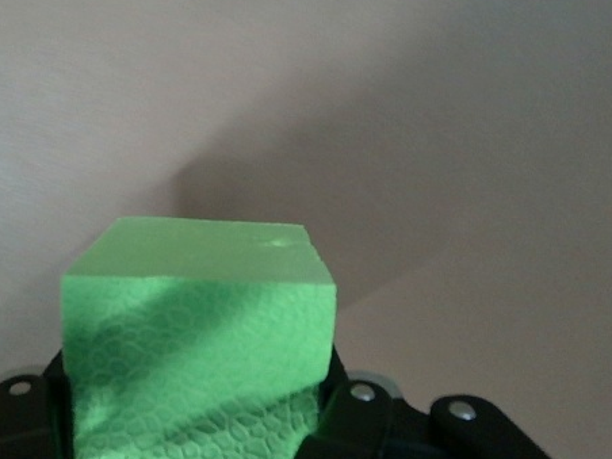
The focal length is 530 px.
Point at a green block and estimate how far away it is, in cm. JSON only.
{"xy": [201, 321], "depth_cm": 11.4}
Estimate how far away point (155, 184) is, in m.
0.197
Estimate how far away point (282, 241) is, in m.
0.149
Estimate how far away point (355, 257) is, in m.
0.206
